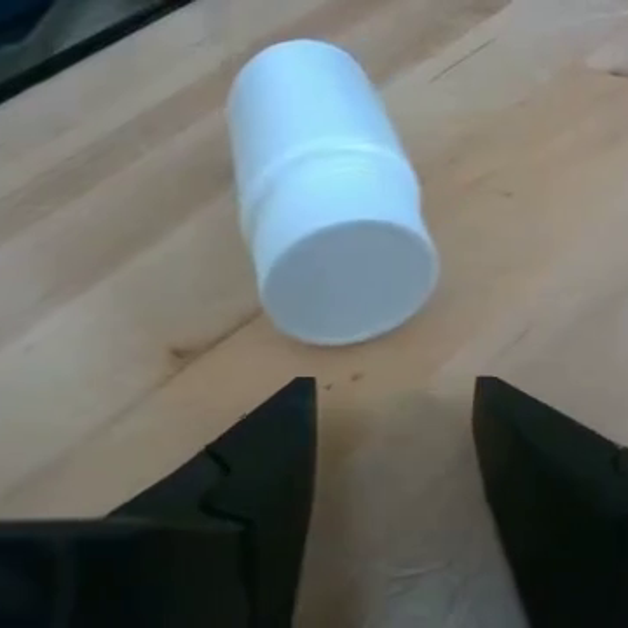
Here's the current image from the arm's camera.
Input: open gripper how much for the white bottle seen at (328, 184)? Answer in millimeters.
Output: around 36 millimeters
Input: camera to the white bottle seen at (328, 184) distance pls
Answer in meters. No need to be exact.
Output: around 0.11 meters
